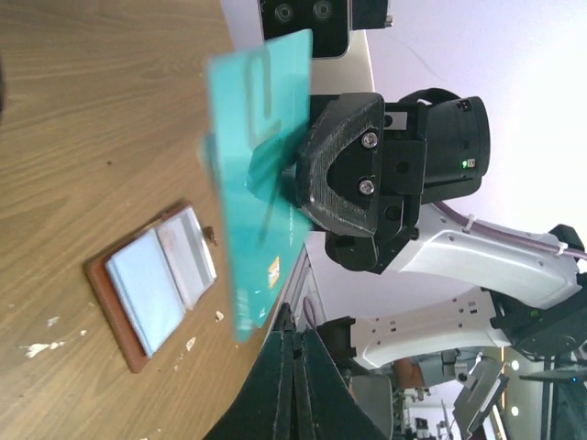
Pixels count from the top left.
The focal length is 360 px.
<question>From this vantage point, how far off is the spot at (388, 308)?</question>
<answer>871 mm</answer>
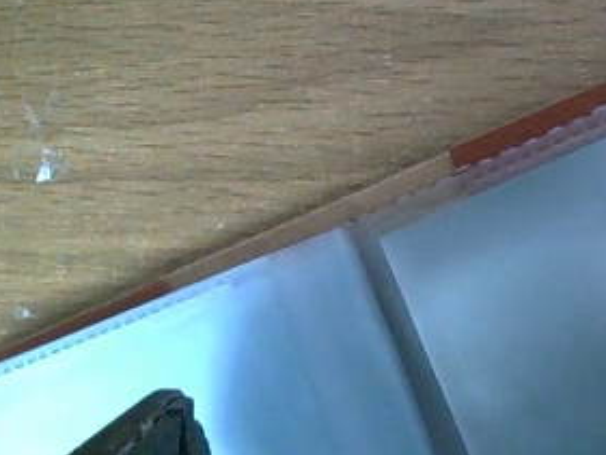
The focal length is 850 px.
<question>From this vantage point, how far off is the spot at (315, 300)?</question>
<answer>115 mm</answer>
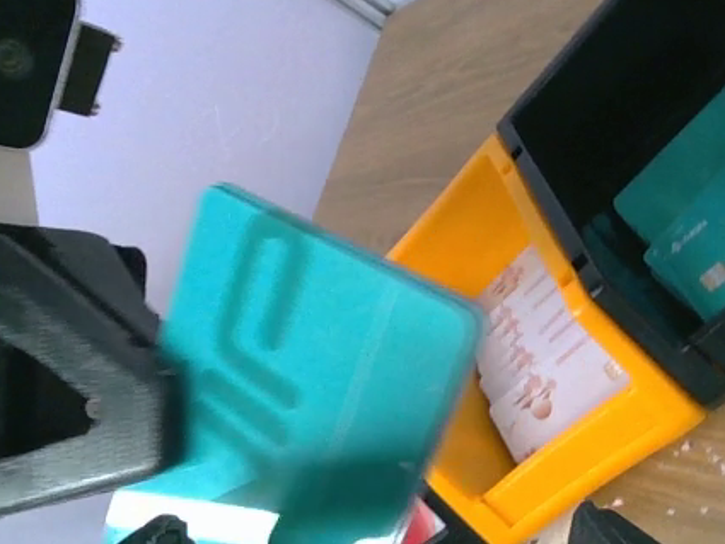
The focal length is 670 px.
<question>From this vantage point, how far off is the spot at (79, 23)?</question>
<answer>165 mm</answer>
